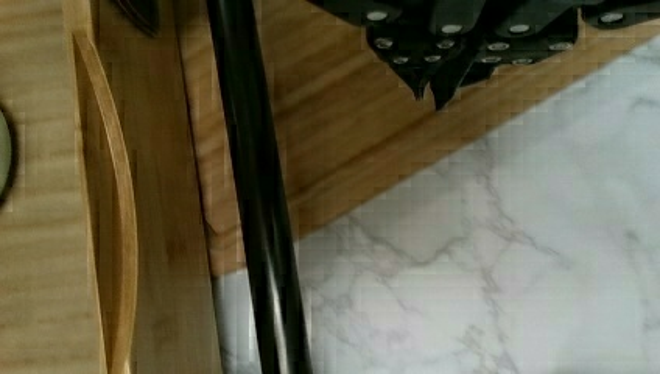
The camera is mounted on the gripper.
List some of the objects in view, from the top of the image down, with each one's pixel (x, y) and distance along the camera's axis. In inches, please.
- wooden board: [347, 128], 11.3 in
- wooden drawer: [105, 261], 7.5 in
- black metal pole: [277, 306], 8.0 in
- wooden board: [49, 314], 10.7 in
- wooden board: [175, 326], 8.7 in

